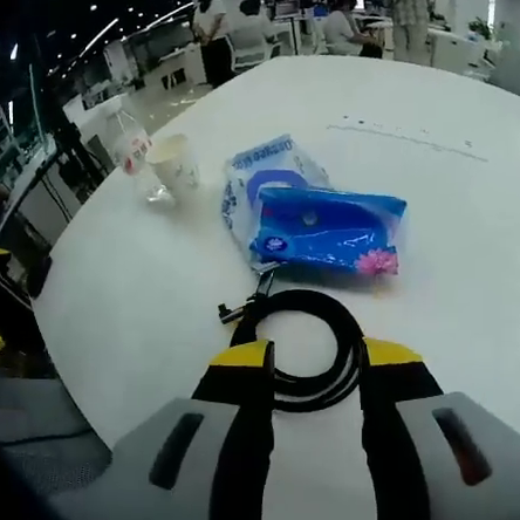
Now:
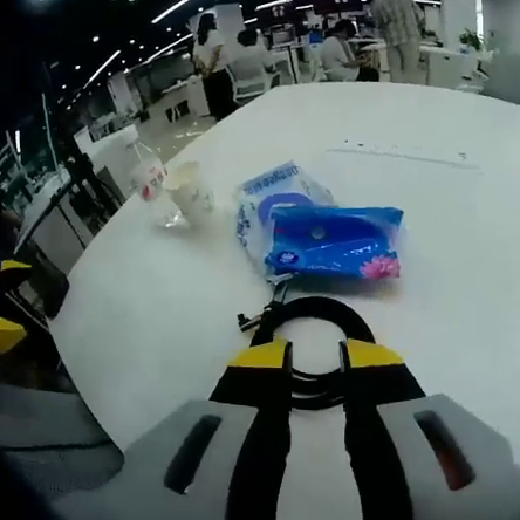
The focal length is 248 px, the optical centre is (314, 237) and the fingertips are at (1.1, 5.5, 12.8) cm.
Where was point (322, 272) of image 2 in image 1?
[313, 263]
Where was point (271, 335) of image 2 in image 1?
[253, 330]
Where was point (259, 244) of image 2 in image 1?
[245, 226]
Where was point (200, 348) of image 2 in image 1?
[183, 336]
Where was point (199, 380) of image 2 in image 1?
[180, 372]
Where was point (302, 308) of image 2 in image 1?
[289, 301]
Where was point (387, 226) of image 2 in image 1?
[387, 216]
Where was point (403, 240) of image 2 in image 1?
[404, 233]
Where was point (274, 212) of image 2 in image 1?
[262, 193]
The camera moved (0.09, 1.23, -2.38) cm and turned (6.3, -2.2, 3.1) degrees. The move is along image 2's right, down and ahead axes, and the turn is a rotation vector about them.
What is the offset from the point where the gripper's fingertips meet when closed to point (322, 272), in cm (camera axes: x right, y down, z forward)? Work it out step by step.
Match in image 1: (313, 263)
Lens distortion: small
Corrected for the turn = (313, 263) rotated by (-6.3, 2.2, -3.1) degrees = (325, 291)
Parallax in y = 291 - 272 = 19 px
Pixels from centre = 291 - 237 = 54 px
Depth = (focal length · move down - pixels from centre · move ahead) / parallax = (248 · 1.23 - 54 · (-2.38)) / 19 = (305.04 - (-128.52)) / 19 = 433.56 / 19 = 22.8 cm
Right of the camera = (x - centre x) · depth / focal length = (322 - 314) · 22.8 / 248 = 0.7 cm
Down from the camera = (y - centre y) · depth / focal length = (272 - 237) · 22.8 / 248 = 3.2 cm
Offset = (right, down, depth) - fingertips = (0.7, 3.2, 22.8) - (1.1, 5.5, 12.8) = (-0.4, -2.3, 10.0) cm
Between the fingers? no
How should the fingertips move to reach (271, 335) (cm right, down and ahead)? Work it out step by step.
Match in image 1: (253, 330)
Lens distortion: small
Corrected for the turn = (253, 330) rotated by (-6.3, 2.2, -3.1) degrees = (266, 365)
Parallax in y = 365 - 335 = 30 px
Pixels from centre = 365 - 237 = 128 px
Depth = (focal length · move down - pixels from centre · move ahead) / parallax = (248 · 1.23 - 128 · (-2.38)) / 30 = (305.04 - (-304.64)) / 30 = 609.68 / 30 = 20.3 cm
Right of the camera ≈ -3.8 cm
Down from the camera ≈ 8.6 cm
Offset = (right, down, depth) - fingertips = (-3.8, 8.6, 20.3) - (1.1, 5.5, 12.8) = (-4.9, 3.1, 7.5) cm
Between the fingers? no
